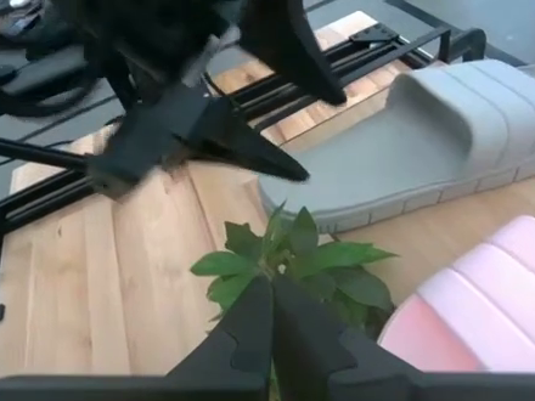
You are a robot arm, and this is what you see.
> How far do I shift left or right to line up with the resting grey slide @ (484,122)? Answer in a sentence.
The TCP must translate sideways to align with the resting grey slide @ (484,122), by 150 millimetres to the right.
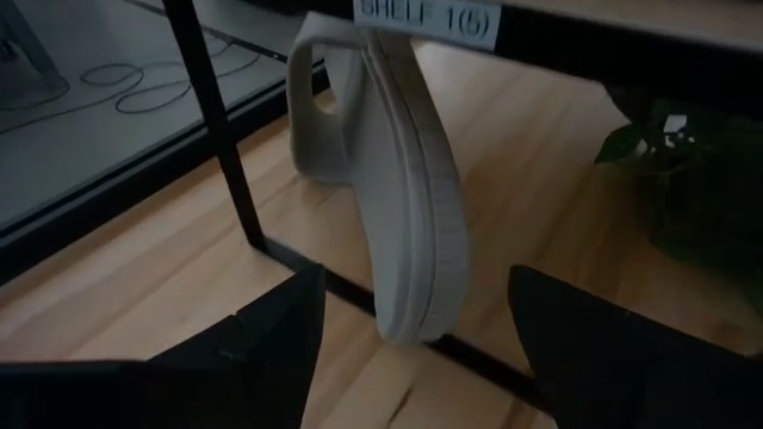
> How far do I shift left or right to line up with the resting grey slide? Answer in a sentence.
The TCP must translate sideways to align with the resting grey slide, by 17 millimetres to the left.
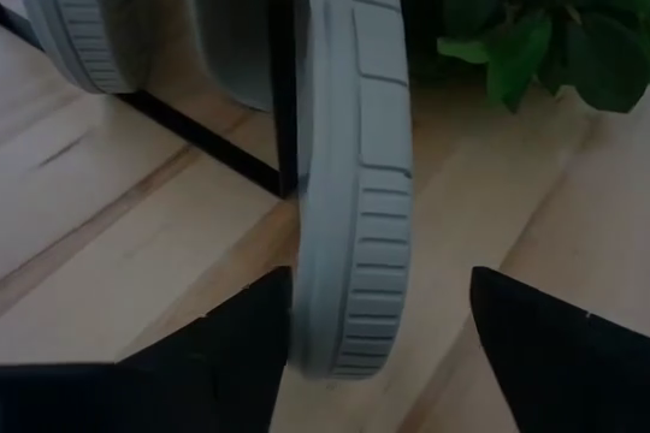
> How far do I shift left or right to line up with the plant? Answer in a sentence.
The TCP must translate sideways to align with the plant, by 93 millimetres to the right.
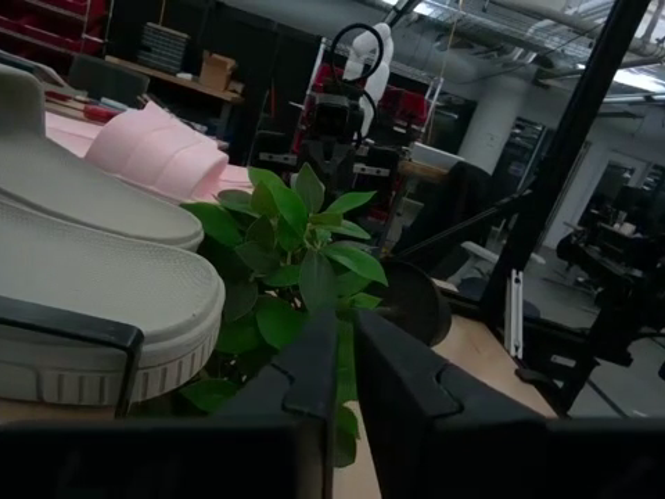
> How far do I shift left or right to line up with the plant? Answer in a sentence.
The TCP must translate sideways to align with the plant, by 17 millimetres to the left.
